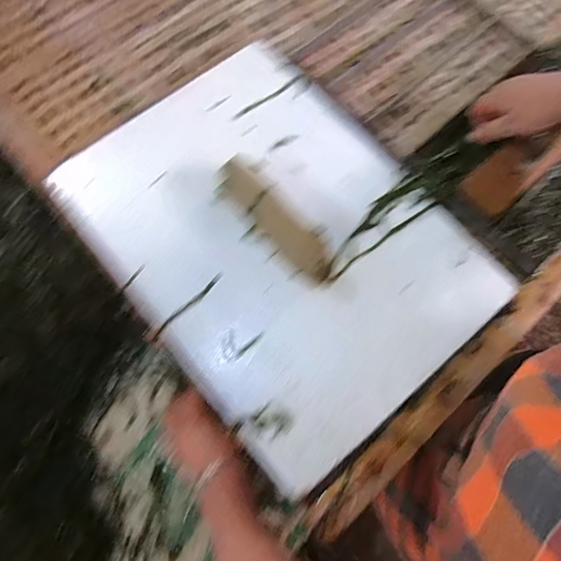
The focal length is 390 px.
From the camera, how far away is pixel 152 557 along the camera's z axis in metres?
0.439

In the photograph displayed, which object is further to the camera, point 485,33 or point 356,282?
point 485,33

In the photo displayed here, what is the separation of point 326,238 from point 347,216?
3.3 centimetres

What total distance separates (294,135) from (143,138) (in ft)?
0.521

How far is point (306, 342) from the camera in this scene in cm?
35.0

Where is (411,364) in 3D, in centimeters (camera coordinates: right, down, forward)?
(12.0, 7.6, 34.2)

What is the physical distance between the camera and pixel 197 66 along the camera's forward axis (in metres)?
0.465

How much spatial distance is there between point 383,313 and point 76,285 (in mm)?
331

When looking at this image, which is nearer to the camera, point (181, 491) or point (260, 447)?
point (260, 447)

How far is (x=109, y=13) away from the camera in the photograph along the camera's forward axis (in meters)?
0.493

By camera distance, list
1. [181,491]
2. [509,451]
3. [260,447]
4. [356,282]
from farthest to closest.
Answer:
[181,491], [356,282], [260,447], [509,451]

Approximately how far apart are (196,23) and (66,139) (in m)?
0.214

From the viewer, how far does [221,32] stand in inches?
18.76

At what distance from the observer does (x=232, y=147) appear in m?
0.410

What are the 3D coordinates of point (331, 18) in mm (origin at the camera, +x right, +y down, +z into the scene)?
(67, -333, 488)

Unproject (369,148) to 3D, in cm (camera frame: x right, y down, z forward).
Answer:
(9.7, -14.1, 40.7)

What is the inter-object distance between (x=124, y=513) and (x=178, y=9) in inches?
23.95

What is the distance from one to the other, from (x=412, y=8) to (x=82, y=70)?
0.417m

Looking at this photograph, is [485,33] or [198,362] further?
[485,33]

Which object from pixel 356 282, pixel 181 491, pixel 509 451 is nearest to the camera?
pixel 509 451

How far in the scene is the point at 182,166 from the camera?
405 mm

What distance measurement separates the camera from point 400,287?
0.362 metres

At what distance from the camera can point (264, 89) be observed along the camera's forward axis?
0.429m
